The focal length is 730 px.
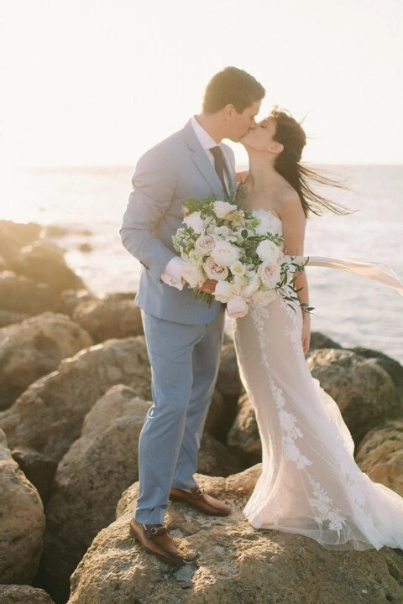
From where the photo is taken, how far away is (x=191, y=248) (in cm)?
375

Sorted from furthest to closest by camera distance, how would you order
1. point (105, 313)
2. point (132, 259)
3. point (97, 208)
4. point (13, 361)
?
point (97, 208) > point (132, 259) > point (105, 313) > point (13, 361)

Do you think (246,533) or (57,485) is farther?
(57,485)

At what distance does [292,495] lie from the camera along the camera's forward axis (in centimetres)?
429

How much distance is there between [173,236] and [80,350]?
216 inches

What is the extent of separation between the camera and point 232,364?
297 inches

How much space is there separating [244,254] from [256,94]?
1.07 meters

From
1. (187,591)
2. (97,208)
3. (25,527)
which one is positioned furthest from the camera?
(97,208)

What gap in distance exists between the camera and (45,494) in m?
5.96

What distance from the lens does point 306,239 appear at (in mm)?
31219

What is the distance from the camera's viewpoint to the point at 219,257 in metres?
3.61

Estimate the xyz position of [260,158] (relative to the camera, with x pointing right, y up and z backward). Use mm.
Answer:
(377, 918, -4660)

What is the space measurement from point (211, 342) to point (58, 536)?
2.13 metres

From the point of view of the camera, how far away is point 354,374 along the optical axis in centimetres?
613

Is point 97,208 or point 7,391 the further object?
point 97,208

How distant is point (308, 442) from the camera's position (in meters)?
4.29

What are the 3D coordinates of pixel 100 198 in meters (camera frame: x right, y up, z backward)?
(-10.53, 10.79, -76.06)

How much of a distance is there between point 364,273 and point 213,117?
1.35 metres

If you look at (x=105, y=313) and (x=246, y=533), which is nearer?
(x=246, y=533)

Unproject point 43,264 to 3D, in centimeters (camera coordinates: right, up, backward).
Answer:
(-362, 85, -1670)

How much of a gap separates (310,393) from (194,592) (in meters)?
1.35

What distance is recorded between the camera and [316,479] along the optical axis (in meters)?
4.25

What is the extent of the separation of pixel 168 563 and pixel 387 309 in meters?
14.1
